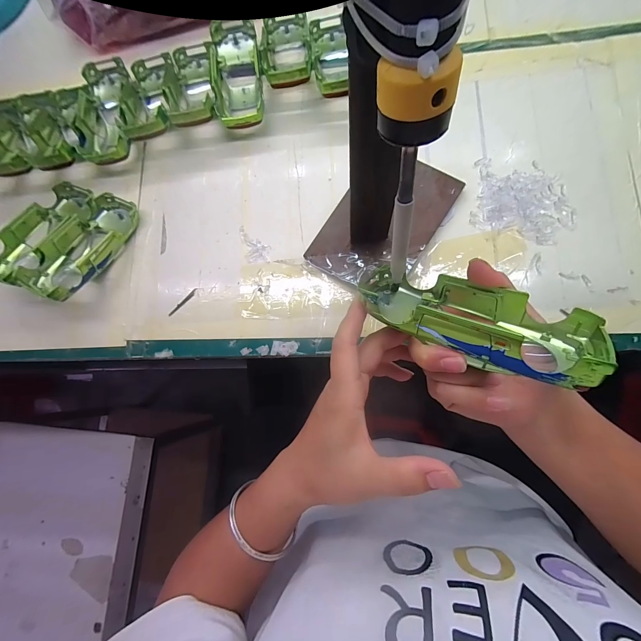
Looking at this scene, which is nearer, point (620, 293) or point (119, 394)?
point (620, 293)

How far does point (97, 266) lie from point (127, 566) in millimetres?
575

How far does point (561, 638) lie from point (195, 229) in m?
0.422

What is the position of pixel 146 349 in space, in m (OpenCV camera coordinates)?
(-0.185, 0.031, 0.323)

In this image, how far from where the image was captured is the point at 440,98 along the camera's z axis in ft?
0.336

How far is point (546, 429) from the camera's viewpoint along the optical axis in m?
0.204

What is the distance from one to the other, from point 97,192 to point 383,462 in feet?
1.344

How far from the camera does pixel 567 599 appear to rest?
178mm

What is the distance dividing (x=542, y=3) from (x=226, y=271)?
0.461 m

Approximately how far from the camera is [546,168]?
31.0 centimetres

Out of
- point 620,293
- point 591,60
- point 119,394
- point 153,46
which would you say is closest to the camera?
point 620,293

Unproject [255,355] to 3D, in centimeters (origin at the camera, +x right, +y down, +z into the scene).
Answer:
(-6.7, 3.5, 31.2)

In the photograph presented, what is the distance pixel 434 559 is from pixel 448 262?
0.818ft

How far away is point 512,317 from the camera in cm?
19.2

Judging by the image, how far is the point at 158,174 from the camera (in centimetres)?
36.2

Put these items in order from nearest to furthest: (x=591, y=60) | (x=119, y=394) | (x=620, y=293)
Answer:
1. (x=620, y=293)
2. (x=591, y=60)
3. (x=119, y=394)

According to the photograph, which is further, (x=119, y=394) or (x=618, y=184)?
(x=119, y=394)

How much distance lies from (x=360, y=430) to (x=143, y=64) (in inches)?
19.46

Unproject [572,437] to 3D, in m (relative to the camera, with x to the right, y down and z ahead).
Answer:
(0.171, 0.079, 0.206)

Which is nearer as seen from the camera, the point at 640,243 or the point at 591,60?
the point at 640,243

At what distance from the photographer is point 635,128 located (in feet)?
1.008

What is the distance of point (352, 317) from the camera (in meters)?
0.194

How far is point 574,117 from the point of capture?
0.316 metres
